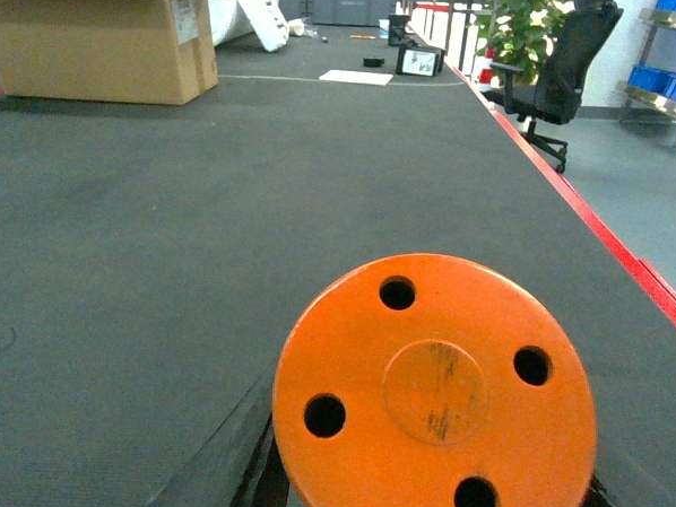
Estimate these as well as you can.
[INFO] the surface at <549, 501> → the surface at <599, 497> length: 7mm
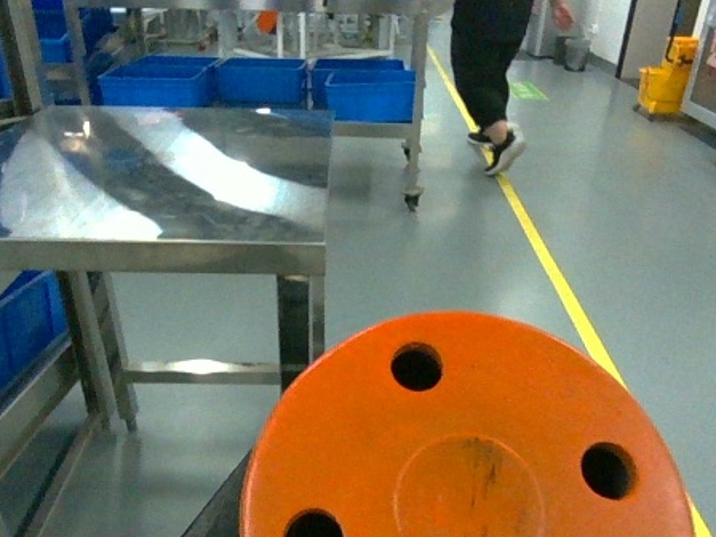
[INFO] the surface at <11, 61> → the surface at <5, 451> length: 704mm
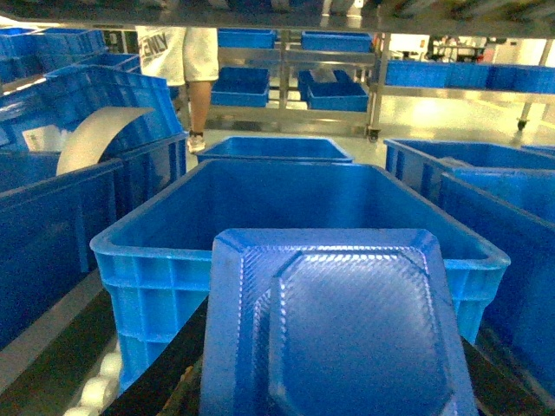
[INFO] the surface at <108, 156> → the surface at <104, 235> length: 408mm
